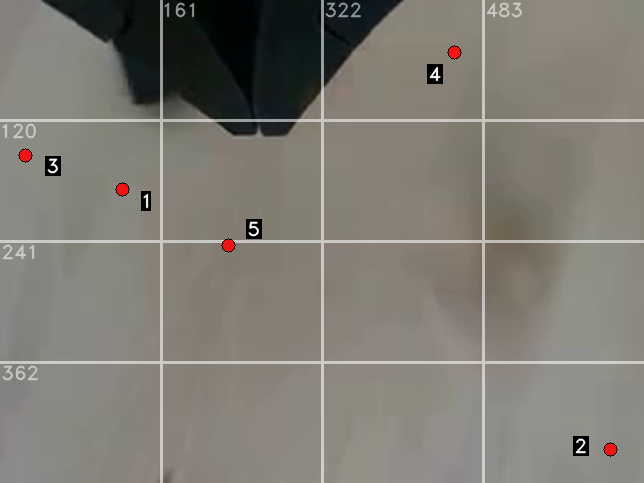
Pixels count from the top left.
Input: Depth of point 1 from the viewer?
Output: Roughly 22.1 cm from the viewpoint.
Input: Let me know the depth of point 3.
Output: That's 22.5 cm.
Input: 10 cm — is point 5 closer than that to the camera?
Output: nope
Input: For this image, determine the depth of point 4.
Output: I'd estimate 22.1 cm.
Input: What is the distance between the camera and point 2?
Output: About 19.8 cm from the camera.
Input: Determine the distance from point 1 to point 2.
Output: Close to 16.5 cm.
